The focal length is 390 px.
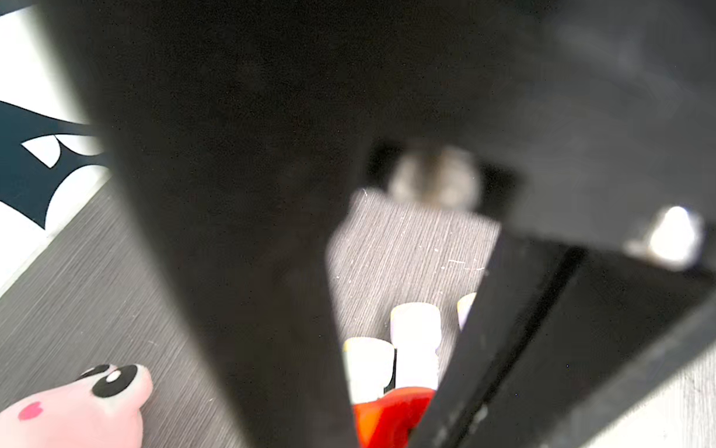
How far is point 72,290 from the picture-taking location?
1.524 ft

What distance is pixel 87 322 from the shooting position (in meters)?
0.44

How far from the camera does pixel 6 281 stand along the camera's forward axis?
485 mm

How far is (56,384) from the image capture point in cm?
40.9

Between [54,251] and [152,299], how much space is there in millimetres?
142

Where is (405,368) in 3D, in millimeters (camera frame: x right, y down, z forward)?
(42, 115, 324)

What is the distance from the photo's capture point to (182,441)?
1.178 feet

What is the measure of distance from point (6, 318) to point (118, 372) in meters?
0.22

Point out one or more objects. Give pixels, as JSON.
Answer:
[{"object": "red flashlight", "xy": [389, 429]}]

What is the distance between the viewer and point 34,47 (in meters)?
0.49

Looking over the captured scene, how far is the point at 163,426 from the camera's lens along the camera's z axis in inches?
14.53

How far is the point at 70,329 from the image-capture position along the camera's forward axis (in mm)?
439

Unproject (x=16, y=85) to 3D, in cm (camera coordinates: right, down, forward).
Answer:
(-35.2, -13.3, 47.9)

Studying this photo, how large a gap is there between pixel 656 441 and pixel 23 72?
2.323ft
